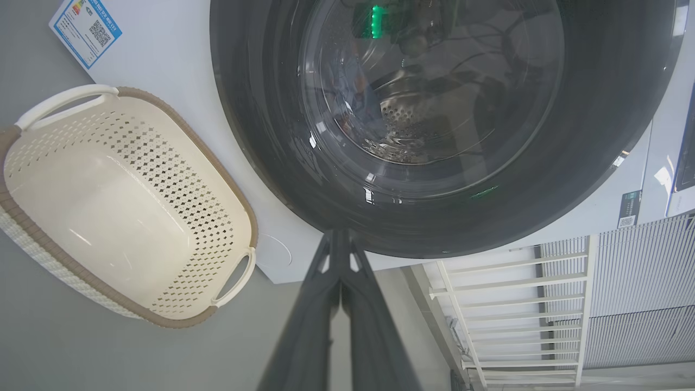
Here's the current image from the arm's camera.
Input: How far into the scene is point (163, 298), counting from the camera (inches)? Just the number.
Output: 15.8
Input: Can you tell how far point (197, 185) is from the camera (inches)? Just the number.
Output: 17.4
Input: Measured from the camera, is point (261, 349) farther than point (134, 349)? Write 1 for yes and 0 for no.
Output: 1
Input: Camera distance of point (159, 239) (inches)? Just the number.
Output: 17.5
